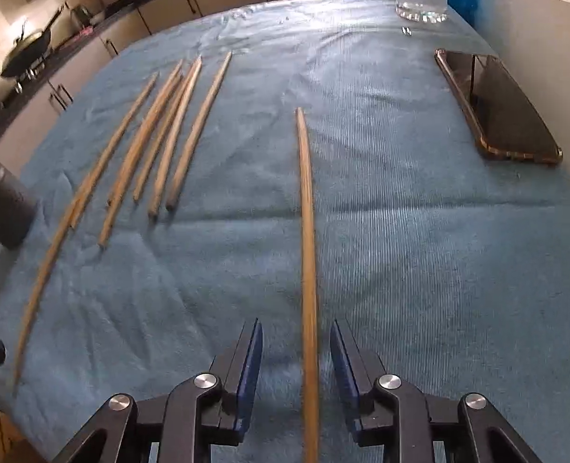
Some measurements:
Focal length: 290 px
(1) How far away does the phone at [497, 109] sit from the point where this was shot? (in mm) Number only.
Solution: 175
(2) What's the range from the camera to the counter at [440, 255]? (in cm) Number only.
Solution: 13.8
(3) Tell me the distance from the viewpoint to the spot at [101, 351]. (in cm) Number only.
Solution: 14.9
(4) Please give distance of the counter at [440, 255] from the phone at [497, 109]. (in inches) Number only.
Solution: 6.0
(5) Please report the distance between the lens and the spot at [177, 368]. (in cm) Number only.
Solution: 13.6
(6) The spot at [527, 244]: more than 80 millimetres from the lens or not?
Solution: yes
